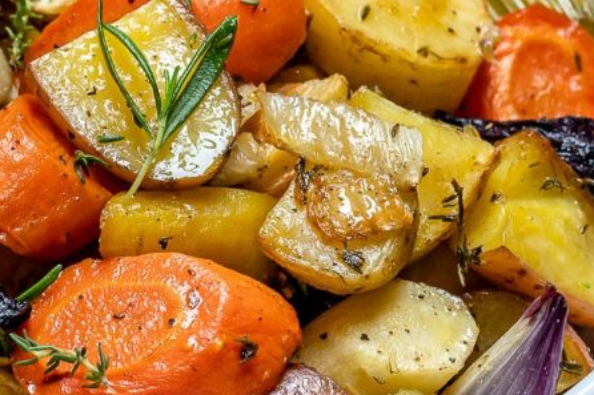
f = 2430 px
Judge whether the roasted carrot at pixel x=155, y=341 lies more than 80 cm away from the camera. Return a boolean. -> false
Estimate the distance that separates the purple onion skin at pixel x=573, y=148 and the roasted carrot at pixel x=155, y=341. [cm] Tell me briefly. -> Around 11.6 cm.
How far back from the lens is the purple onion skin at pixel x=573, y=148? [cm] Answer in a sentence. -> It's 54.4 cm away.
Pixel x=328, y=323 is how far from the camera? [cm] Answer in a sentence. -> I'd estimate 51.5 cm.
